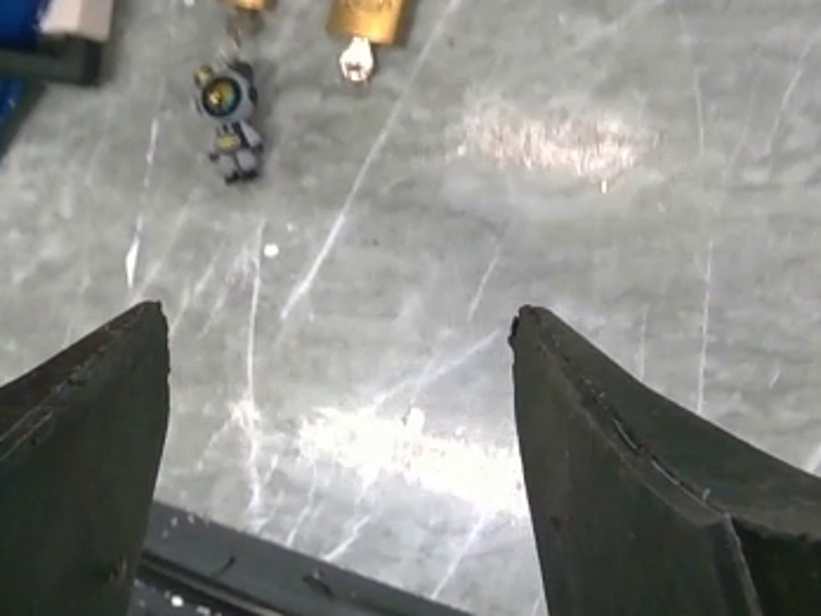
Input: Side of the grey panda charm with respect to the end effector: left or right?
Output: left
Input: How far forward must the end effector still travel before its fingertips come level with the grey panda charm? (in cm) Just the number.
Output: 24.5
Input: How far does the hand need to go straight ahead to be even with the brass padlock near (366, 17)? (in cm) Just the number.
Output: 25.3
